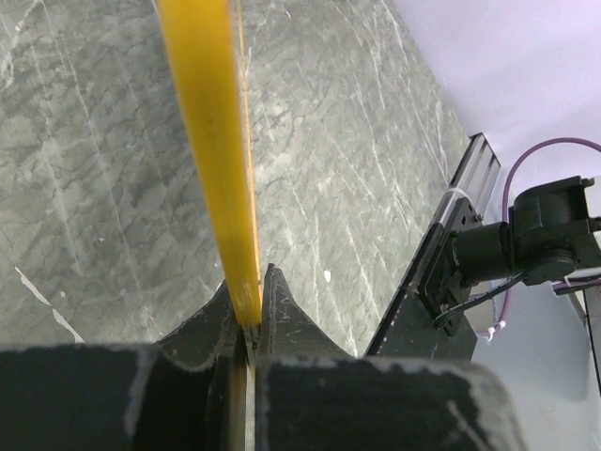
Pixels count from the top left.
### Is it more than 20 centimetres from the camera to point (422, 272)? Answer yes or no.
Yes.

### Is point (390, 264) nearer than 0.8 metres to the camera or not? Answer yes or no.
Yes.

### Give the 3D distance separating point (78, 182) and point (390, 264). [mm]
293 millimetres.

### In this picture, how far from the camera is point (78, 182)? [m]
0.222 metres.

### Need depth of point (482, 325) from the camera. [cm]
49.7 centimetres.

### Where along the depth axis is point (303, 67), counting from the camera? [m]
0.400 metres.

